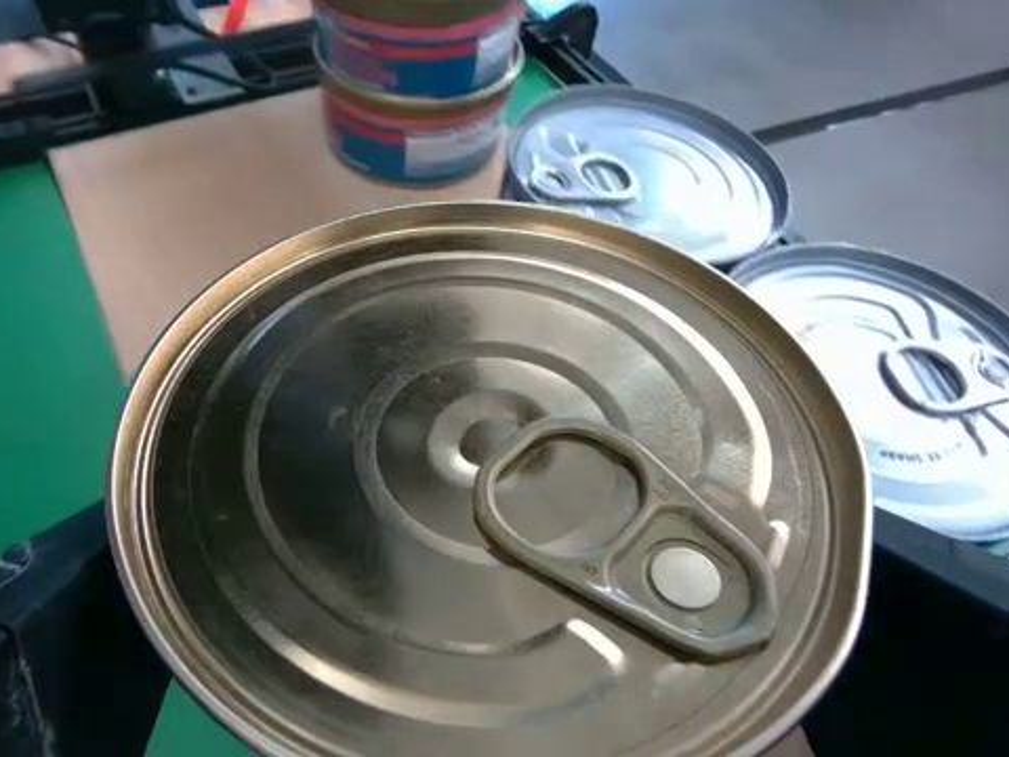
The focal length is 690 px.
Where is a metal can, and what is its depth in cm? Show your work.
Pixel: (488, 484)
Opposite edges: (110, 479), (867, 479)
Span in pixels = 867 − 110 = 757 px
Actual span ≈ 8.6 cm
Distance from the camera = focal length × actual span / span in pixels = 690 × 8.6 / 757 = 7.8 cm
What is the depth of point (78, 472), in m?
0.38
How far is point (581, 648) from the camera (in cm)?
7.0
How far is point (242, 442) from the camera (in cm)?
8.4
